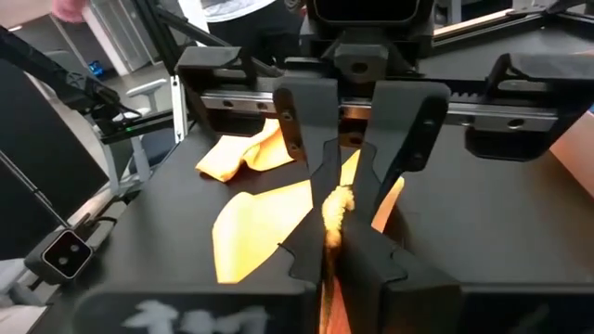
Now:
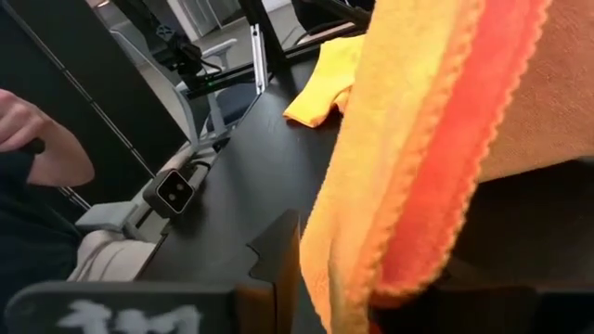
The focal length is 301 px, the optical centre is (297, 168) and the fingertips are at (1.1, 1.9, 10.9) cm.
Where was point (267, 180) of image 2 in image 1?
[175, 236]
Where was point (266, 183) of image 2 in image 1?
[174, 239]
